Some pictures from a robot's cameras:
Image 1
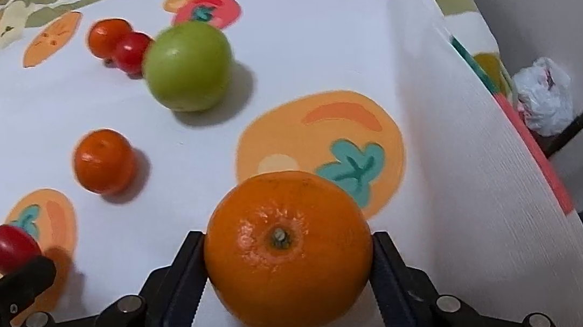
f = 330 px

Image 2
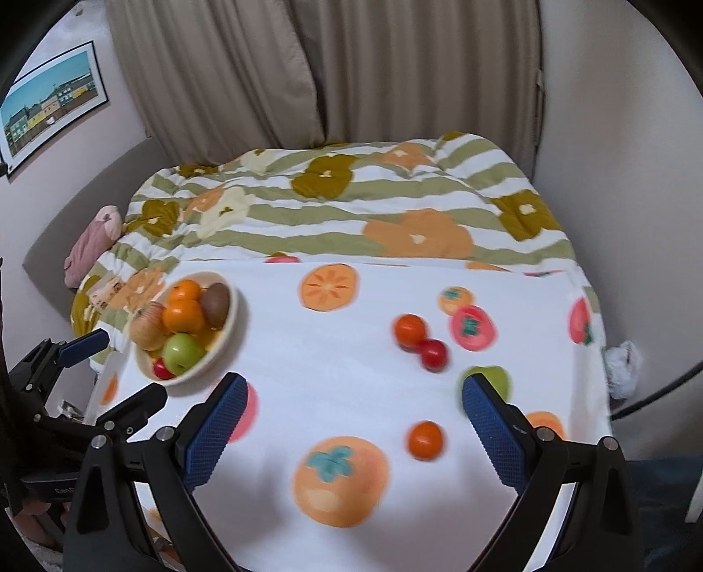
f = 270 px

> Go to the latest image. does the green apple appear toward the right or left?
left
